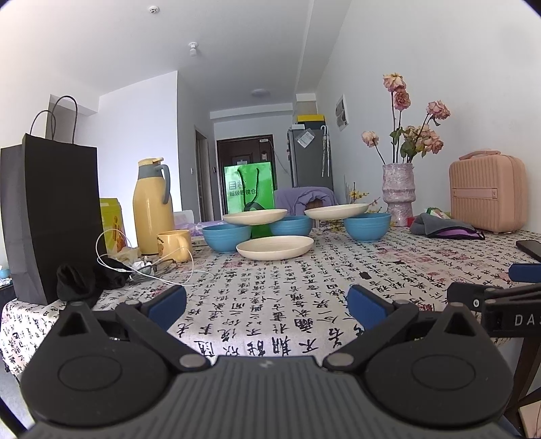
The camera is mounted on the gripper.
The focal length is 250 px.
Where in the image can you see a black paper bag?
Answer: (50, 216)
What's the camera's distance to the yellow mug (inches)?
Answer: Relative to the camera, the yellow mug sits at a depth of 23.6 inches.
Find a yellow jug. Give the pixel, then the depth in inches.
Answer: (153, 206), 28.6 inches
